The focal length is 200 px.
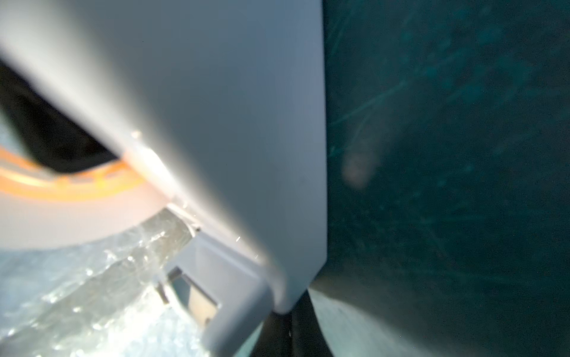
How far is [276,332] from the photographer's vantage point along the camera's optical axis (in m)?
0.07

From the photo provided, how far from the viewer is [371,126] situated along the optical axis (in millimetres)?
51

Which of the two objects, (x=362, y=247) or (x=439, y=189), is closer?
(x=439, y=189)

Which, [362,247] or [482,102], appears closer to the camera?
[482,102]

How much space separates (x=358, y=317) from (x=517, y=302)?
1.97 inches

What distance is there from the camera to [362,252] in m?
0.07

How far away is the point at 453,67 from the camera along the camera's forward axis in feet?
0.12

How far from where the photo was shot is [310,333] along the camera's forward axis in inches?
2.52

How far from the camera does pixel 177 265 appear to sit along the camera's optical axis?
70 millimetres

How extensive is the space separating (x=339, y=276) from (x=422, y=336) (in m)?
0.03

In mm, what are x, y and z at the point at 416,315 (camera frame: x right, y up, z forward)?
(43, -43, 64)

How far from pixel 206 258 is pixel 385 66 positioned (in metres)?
0.07

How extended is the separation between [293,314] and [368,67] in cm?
7.7

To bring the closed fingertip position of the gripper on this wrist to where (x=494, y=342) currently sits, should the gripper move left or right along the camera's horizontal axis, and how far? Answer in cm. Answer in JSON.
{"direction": "right", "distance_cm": 5.5}

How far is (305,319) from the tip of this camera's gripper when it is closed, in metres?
0.03

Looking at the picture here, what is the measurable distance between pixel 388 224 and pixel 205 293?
0.06 metres

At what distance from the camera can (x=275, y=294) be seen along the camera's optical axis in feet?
0.22

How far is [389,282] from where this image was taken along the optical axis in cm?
6.6

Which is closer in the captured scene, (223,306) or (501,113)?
(501,113)

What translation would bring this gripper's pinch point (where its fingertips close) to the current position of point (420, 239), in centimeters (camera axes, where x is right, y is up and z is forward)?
(3.6, 3.4, -4.1)

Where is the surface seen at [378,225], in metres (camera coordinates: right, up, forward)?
(0.028, -0.015, 0.060)

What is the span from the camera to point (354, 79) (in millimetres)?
49

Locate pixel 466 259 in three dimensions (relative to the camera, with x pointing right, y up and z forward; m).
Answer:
(0.045, -0.020, 0.049)
